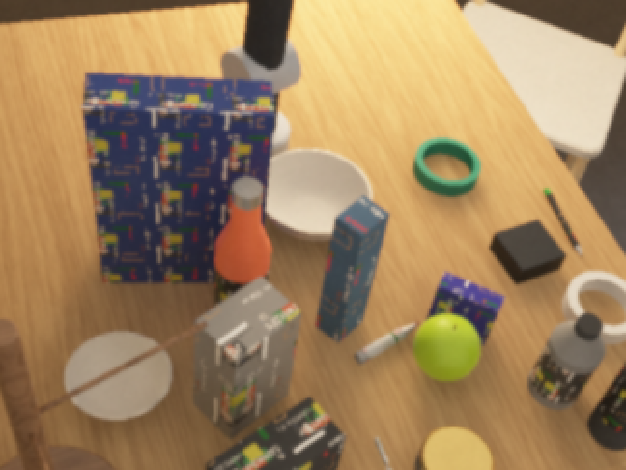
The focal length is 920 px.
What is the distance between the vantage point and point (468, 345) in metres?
1.035

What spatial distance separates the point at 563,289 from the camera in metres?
1.196

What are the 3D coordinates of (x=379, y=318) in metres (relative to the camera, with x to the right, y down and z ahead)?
(0.083, 0.103, 1.132)

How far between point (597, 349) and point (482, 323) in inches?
5.86

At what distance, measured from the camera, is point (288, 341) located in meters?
0.948

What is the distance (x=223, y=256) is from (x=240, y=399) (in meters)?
0.153

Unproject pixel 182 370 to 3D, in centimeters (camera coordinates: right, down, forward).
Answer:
(-14.9, 15.5, 105.3)

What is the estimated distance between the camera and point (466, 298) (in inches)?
42.33

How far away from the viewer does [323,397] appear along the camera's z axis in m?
1.048

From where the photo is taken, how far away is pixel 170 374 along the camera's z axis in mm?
1014

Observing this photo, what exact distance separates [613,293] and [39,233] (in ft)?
2.430

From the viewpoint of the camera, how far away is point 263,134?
3.152 feet

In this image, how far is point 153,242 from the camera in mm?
1074

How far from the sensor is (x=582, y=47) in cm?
230.6

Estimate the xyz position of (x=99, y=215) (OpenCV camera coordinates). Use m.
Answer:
(-0.233, -0.020, 1.033)
